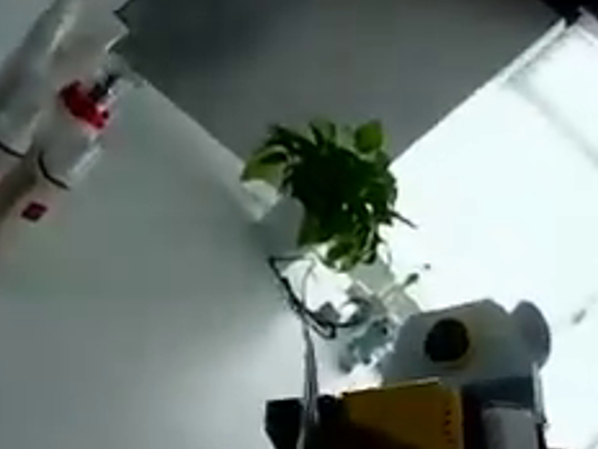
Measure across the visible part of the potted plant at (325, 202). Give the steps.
Actual size ≈ 35.9 cm
Edge pixels: (307, 129), (343, 272)
Size in the image = √((343 - 307)² + (272 - 129)²) = 147 px
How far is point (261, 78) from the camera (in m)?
3.07
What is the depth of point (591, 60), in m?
2.55
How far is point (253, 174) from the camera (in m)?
1.37
